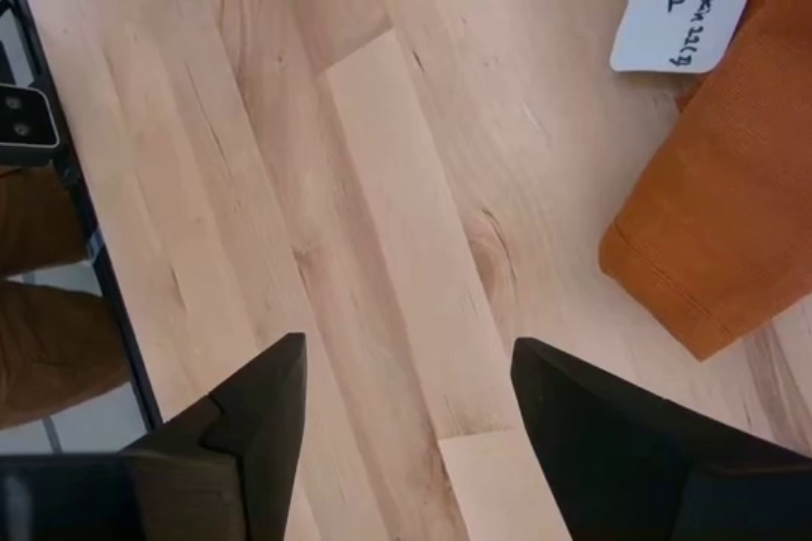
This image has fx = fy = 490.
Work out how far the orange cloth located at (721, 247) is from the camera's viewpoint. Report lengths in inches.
6.0

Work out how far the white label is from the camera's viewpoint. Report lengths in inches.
6.4

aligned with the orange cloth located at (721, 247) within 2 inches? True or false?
False.

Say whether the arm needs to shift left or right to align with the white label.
right

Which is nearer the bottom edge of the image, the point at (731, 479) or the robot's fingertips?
The point at (731, 479).

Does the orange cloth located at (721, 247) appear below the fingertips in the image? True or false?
False.

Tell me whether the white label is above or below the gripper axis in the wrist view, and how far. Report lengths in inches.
up: 2.9

